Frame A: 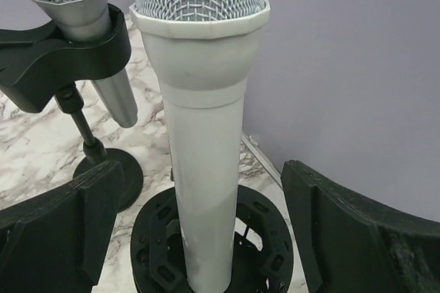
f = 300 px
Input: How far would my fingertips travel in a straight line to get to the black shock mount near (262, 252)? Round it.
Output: 9 cm
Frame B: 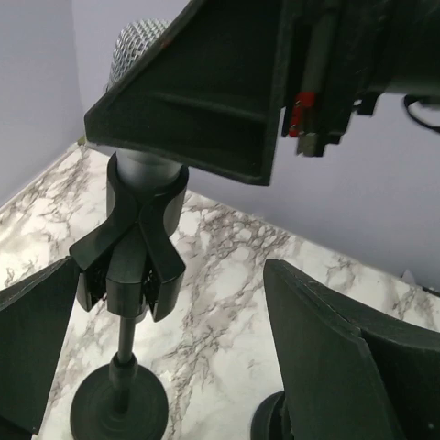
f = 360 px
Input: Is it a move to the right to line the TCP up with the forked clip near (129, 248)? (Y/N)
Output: N
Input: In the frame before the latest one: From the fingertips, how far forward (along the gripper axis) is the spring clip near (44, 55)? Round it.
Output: 9 cm
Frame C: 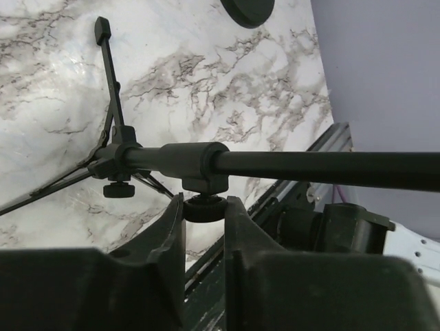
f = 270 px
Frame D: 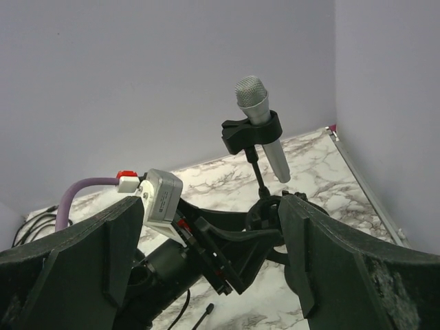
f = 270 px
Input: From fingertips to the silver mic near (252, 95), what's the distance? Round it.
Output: 28 cm
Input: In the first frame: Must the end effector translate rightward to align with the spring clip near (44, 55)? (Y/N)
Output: N
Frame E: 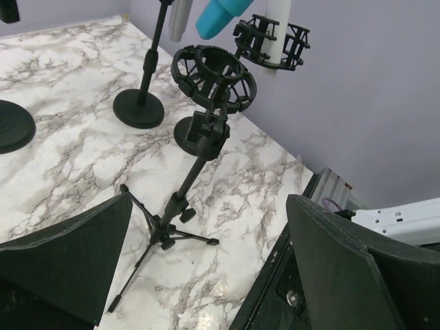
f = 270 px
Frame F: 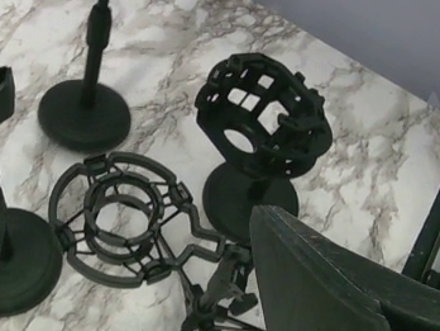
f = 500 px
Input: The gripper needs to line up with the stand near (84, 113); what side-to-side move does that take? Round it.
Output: 7 cm to the left
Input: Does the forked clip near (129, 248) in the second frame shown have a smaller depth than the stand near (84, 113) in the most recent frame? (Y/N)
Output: Y
